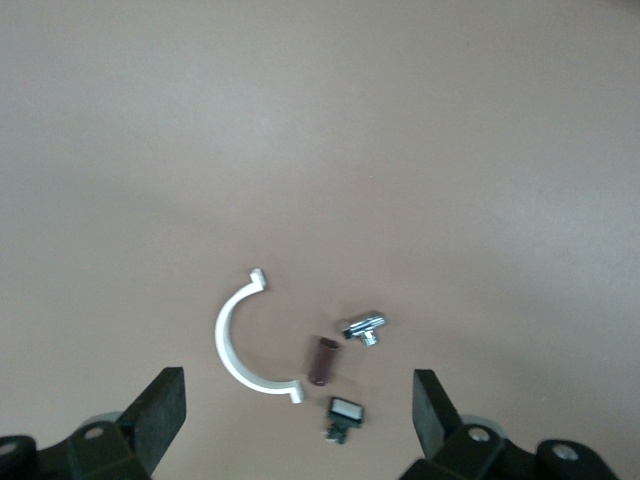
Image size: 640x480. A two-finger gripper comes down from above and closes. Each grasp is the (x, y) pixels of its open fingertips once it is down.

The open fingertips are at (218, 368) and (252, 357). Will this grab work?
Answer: Yes

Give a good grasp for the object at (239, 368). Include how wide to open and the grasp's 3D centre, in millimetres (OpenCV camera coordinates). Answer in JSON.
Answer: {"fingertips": [[213, 348], [248, 355]], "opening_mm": 55, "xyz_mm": [-137, 159, 572]}

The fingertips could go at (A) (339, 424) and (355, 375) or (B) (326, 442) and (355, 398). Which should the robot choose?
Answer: B

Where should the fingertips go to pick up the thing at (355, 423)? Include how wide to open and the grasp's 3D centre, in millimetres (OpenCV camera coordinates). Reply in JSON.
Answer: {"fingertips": [[319, 402], [368, 423]], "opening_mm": 77, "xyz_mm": [30, 245, 561]}

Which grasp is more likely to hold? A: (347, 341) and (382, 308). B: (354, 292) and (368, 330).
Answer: A

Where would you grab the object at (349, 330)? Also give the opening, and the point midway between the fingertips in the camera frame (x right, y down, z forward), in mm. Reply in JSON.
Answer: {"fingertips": [[358, 310], [371, 350]], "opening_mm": 60, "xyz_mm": [59, 121, 544]}

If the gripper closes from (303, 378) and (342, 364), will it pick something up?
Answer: Yes

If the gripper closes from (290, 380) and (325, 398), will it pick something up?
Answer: No

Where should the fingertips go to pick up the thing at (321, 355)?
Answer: [[308, 353], [339, 365]]

